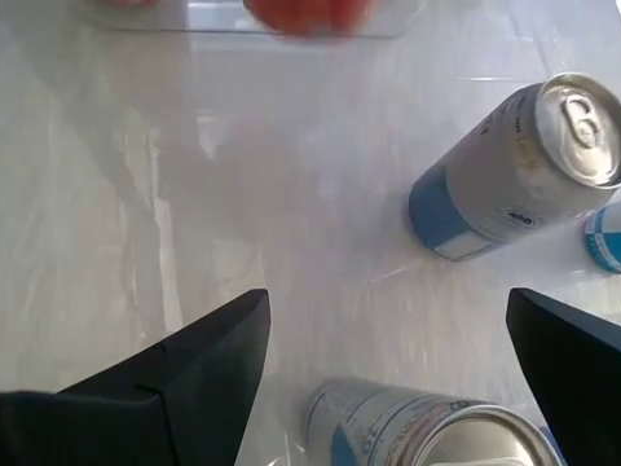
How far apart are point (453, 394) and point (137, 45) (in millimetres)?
292

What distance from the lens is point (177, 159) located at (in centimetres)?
25.7

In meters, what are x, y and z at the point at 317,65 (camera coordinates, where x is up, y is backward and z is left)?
(0.118, -0.295, -0.006)

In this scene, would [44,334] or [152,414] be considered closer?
[152,414]

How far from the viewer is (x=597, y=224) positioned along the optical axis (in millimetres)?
286

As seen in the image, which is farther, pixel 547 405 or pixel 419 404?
pixel 419 404

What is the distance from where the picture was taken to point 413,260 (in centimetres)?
26.7

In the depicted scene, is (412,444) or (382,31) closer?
(412,444)

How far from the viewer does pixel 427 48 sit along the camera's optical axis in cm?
32.0

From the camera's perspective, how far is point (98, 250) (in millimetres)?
235

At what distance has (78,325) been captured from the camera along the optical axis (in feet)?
0.73

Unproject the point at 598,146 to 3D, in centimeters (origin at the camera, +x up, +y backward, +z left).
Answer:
(3.7, -16.6, -12.2)

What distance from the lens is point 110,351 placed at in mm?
222

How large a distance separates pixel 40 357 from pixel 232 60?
0.20m

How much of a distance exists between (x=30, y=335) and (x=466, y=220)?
225 millimetres

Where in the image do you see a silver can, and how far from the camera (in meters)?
[418, 429], 0.113 meters

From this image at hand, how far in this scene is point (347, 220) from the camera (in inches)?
10.48

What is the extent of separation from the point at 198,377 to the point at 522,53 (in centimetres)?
37.9
